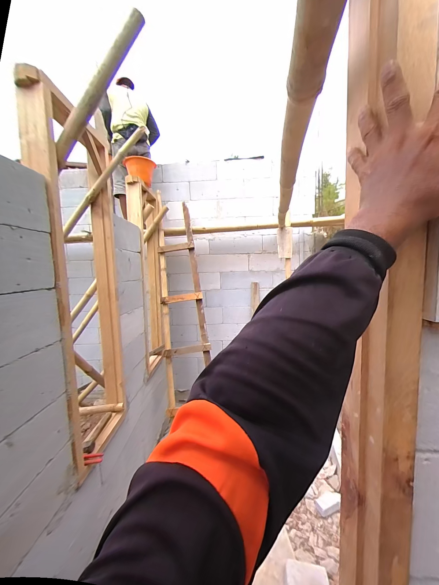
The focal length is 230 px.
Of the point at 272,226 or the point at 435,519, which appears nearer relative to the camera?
the point at 435,519

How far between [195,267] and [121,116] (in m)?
1.347

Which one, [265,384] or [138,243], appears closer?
[265,384]

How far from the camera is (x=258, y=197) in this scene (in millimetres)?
2399

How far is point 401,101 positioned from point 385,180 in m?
0.084

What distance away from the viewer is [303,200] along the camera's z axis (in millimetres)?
2424

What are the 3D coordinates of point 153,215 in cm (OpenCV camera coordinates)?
(-58.9, -69.4, 208.5)

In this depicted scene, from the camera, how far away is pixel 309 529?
1384 mm

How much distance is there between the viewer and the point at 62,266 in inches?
35.54

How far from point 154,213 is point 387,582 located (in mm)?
2279

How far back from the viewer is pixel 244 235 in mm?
2598

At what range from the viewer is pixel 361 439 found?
0.345 m

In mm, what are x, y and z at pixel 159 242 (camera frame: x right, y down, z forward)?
(-558, -463, 2155)

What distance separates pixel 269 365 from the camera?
19.9 centimetres

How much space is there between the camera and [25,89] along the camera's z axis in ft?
2.431

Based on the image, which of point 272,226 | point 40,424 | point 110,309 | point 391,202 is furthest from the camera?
point 272,226

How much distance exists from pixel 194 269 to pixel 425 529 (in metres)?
1.981

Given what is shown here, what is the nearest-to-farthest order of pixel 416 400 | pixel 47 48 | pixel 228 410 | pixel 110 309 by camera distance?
pixel 228 410 < pixel 416 400 < pixel 47 48 < pixel 110 309

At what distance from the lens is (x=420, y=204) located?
0.735 ft

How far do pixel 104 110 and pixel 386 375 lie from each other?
2356 millimetres

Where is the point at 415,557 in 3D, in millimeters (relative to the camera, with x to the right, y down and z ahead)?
(280, 379, 332)

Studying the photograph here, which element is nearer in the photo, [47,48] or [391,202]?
[391,202]

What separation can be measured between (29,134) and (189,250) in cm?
143.4
